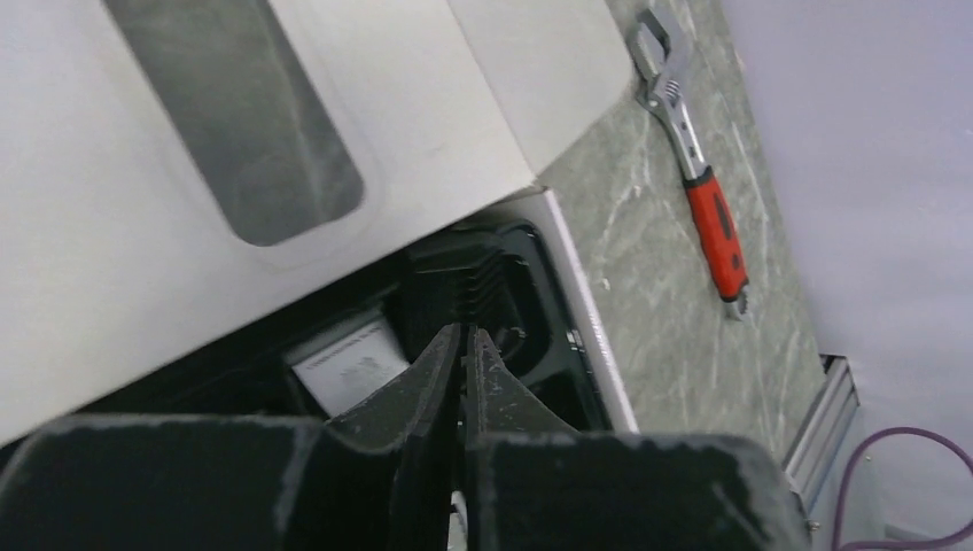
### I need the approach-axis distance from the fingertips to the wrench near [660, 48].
0.261 m.

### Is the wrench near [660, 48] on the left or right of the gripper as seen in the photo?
Right.

